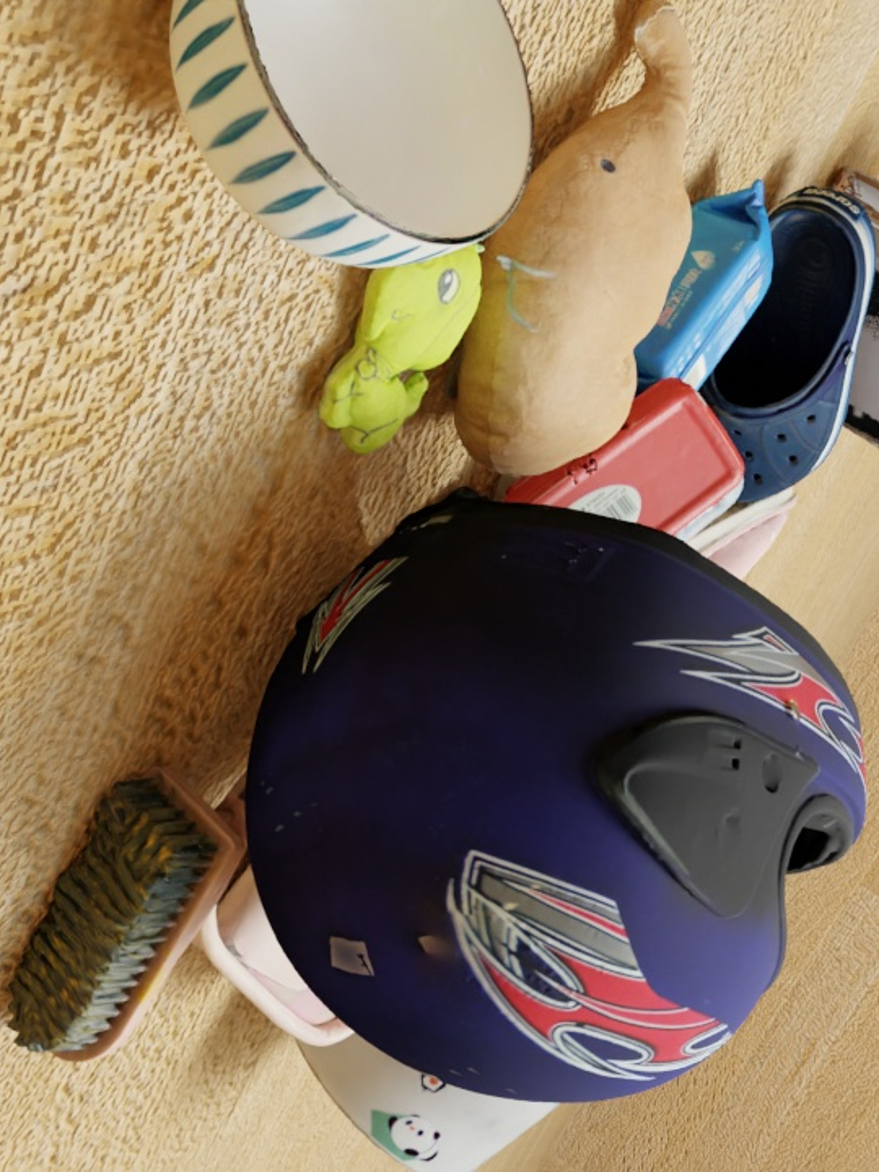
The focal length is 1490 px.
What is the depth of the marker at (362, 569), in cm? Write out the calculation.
Edge pixels: (306, 615), (485, 495)
True span across the line of sight ≈ 11.2 cm
Span in pixels = sqrt((485 - 306)^2 + (615 - 495)^2) = 216 px
Depth = focal length * true span / span in pixels = 1490 * 11.2 / 216 = 77.3 cm
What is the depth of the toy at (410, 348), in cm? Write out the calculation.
Edge pixels: (467, 245), (363, 453)
True span across the line of sight ≈ 9.9 cm
Span in pixels = sqrt((467 - 363)^2 + (453 - 245)^2) = 233 px
Depth = focal length * true span / span in pixels = 1490 * 9.9 / 233 = 63.3 cm
